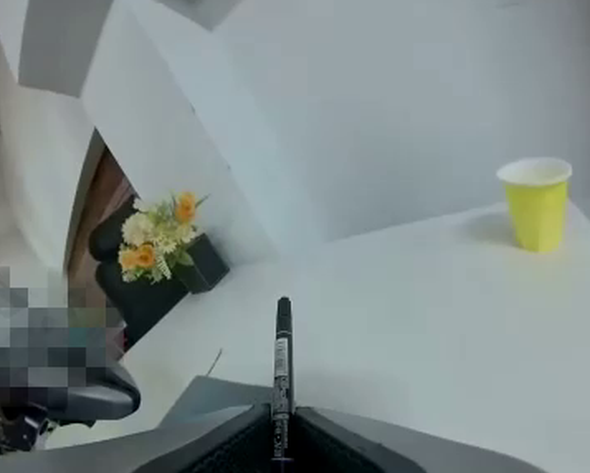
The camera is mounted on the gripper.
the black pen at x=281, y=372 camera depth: 112 millimetres
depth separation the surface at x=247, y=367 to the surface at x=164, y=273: 147 millimetres
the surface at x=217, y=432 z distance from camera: 67 millimetres
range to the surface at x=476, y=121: 410 millimetres
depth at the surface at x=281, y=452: 86 millimetres
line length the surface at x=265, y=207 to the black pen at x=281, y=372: 460 millimetres
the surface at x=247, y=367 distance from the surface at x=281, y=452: 187 millimetres
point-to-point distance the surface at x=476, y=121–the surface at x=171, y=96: 601 millimetres
